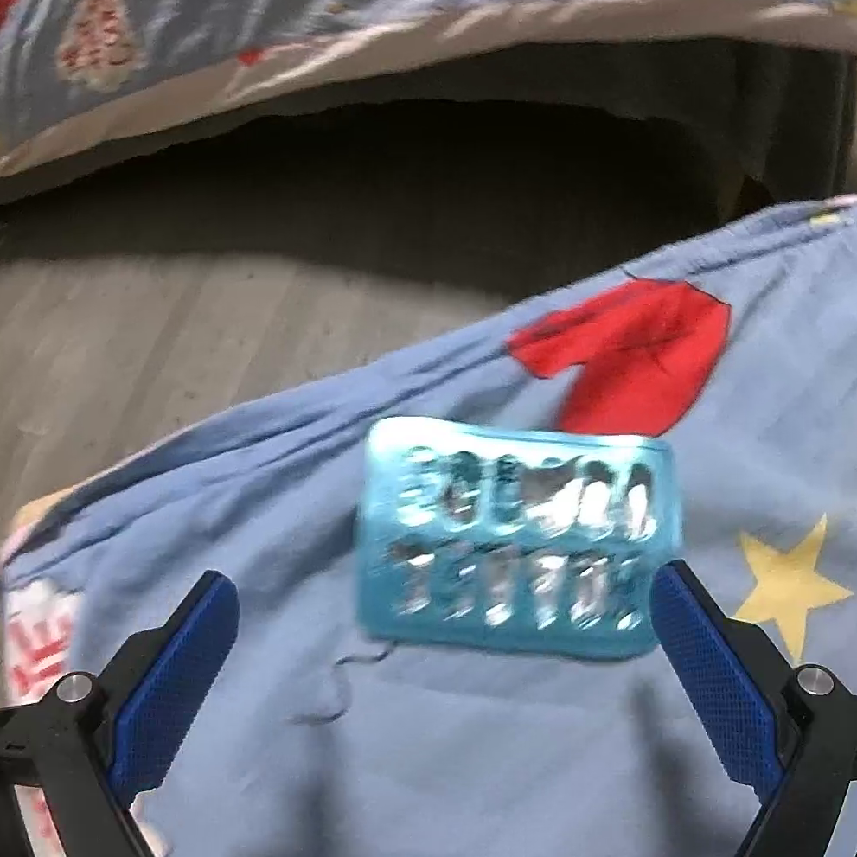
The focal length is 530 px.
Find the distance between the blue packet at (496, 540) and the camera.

About 15.4 cm.

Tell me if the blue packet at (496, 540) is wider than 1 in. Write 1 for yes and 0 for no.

1

